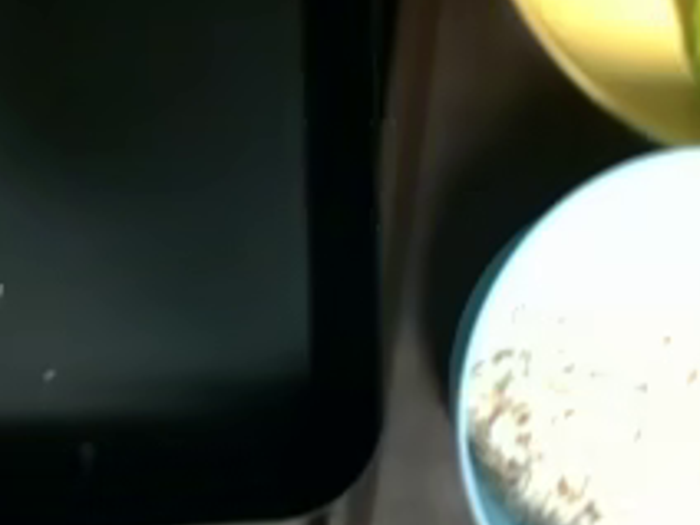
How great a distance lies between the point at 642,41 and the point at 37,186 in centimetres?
16.5

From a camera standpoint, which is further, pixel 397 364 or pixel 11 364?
pixel 397 364

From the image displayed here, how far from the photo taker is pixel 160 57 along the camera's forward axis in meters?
0.27

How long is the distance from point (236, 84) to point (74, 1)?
45 mm

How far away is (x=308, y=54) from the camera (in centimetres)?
27.4

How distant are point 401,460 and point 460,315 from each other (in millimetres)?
41

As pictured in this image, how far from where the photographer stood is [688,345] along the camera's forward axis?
0.983ft

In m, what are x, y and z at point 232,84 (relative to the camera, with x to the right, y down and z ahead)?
(-0.030, -0.046, 0.271)

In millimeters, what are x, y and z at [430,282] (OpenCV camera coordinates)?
(21, 5, 286)

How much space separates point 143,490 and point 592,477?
12.1cm

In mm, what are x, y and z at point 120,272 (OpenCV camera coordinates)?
(-58, 2, 267)

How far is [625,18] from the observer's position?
29.1cm

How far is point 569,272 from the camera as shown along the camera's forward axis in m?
0.29

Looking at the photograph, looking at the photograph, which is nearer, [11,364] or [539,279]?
[11,364]

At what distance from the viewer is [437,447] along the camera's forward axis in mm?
289

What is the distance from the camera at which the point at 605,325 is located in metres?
0.29

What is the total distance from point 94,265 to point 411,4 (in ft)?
0.35

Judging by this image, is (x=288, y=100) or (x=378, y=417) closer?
(x=378, y=417)

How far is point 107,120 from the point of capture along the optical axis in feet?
0.87

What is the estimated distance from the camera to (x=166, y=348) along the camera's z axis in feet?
0.89

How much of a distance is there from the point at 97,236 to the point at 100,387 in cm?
3.8
